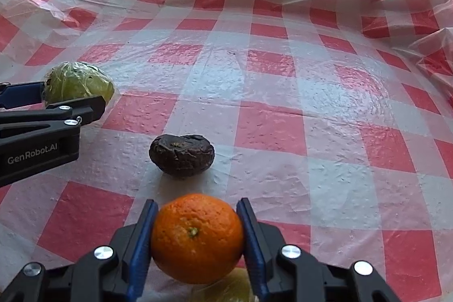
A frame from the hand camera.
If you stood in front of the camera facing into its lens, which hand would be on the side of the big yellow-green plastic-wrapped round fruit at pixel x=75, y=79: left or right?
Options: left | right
right
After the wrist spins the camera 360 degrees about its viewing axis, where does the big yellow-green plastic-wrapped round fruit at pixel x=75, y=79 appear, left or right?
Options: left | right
left
